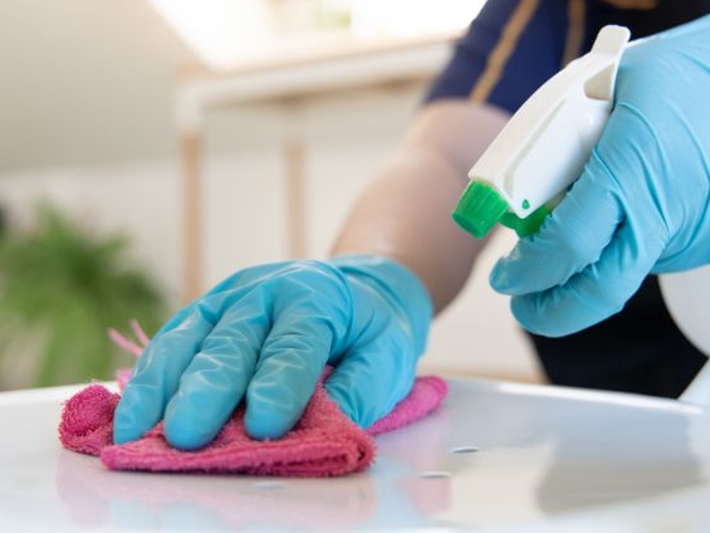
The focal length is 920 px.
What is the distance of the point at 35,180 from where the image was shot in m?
3.33

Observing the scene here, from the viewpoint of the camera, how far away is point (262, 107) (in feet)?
8.63

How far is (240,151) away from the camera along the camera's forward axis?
286 cm

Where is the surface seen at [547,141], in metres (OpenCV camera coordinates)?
(0.08, -0.05, 0.39)

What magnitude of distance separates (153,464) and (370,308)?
0.18 metres

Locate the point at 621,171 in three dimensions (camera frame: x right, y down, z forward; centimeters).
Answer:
(12, -4, 42)

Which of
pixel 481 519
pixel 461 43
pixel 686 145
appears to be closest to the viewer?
pixel 481 519

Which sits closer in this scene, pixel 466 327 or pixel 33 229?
pixel 466 327

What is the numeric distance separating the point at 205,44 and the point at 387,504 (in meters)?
2.53

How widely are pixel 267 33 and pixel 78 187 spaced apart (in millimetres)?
1020

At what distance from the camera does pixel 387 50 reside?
207cm

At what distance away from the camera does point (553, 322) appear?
1.62 feet

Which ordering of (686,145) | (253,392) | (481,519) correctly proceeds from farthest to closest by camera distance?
(686,145) > (253,392) > (481,519)

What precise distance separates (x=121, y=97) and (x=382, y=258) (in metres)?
2.50

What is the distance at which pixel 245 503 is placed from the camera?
0.30 m

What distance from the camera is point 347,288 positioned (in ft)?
1.56

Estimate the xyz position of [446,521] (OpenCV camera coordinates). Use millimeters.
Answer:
(27, 74, 268)

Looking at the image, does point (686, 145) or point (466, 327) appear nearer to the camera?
point (686, 145)

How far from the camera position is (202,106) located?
2.43m

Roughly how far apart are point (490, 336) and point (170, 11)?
4.16 ft

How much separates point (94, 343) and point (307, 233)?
0.70 meters

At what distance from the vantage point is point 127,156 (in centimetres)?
317

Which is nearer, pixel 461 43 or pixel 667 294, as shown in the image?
pixel 667 294
